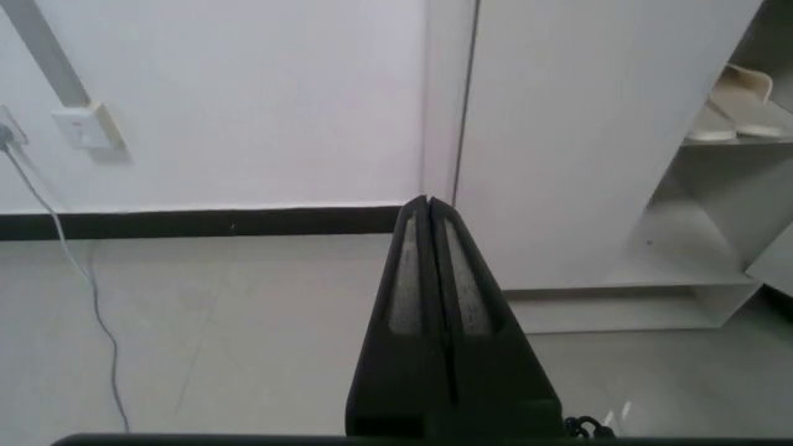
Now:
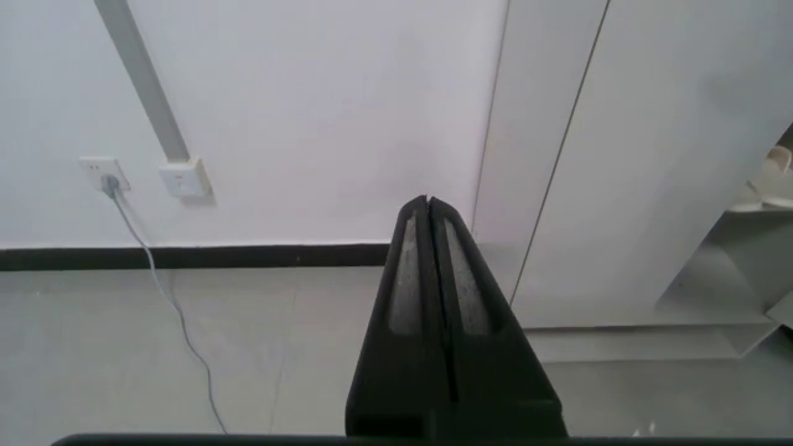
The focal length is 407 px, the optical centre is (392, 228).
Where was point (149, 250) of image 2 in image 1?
[57, 217]
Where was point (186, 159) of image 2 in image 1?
[85, 102]
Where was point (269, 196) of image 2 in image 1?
[187, 150]
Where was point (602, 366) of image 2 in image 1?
[565, 338]
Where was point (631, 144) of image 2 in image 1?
[556, 27]
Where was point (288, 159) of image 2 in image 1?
[201, 103]
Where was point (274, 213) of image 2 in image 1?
[196, 171]
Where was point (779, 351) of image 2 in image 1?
[764, 320]
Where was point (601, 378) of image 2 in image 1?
[563, 351]
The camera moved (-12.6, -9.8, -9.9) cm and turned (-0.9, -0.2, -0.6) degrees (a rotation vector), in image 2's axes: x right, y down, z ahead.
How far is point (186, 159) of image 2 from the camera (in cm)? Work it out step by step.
Same point in image 1: (85, 102)
Lens distortion: small
Without the rotation = (85, 102) rotated by (0.9, 0.2, 0.6) degrees = (87, 92)
Parallax in x = 87 - 186 = -99 px
Pixels from centre = 87 - 392 = -305 px
Depth = (focal length · move right - pixels from centre · move ahead) / parallax = (407 · (-12.6) - (-305) · (-9.9)) / (-99) = (-5128.2 - 3019.5) / (-99) = -8147.7 / (-99) = 82.3 cm
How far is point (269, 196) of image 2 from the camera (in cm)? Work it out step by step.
Same point in image 1: (187, 150)
Lens distortion: small
Without the rotation = (187, 150) rotated by (0.9, 0.2, 0.6) degrees = (189, 141)
Parallax in x = 189 - 269 = -80 px
Pixels from centre = 189 - 392 = -203 px
Depth = (focal length · move right - pixels from centre · move ahead) / parallax = (407 · (-12.6) - (-203) · (-9.9)) / (-80) = (-5128.2 - 2009.7) / (-80) = -7137.9 / (-80) = 89.2 cm
